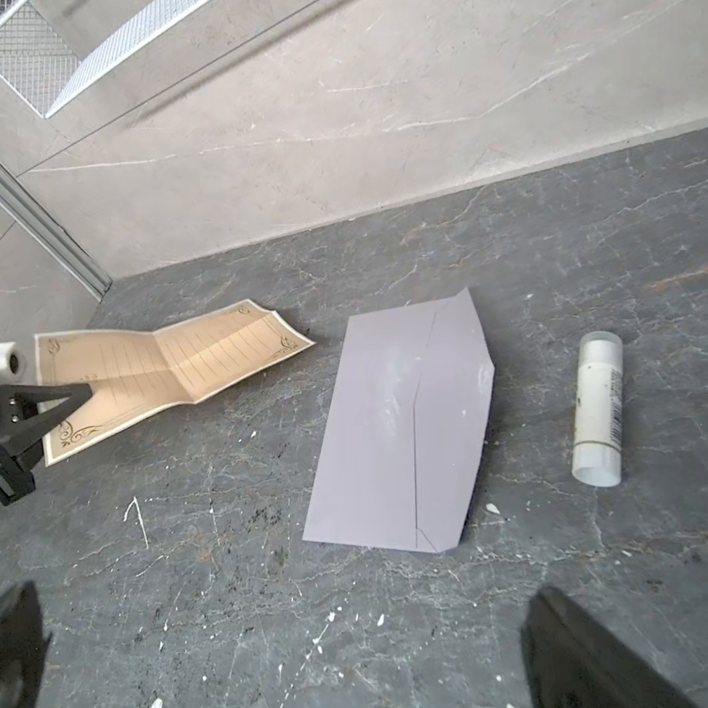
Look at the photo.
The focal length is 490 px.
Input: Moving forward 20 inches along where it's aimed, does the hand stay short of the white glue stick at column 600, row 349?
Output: No.
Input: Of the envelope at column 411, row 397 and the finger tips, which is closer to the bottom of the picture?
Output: The finger tips.
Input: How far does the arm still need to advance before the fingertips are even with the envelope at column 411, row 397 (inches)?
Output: Approximately 11.1 inches.
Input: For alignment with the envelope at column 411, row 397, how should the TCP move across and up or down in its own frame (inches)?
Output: Right by 4.3 inches, down by 5.9 inches.
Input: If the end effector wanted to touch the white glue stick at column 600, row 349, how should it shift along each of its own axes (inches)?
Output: Right by 8.5 inches, down by 2.9 inches, forward by 8.9 inches.
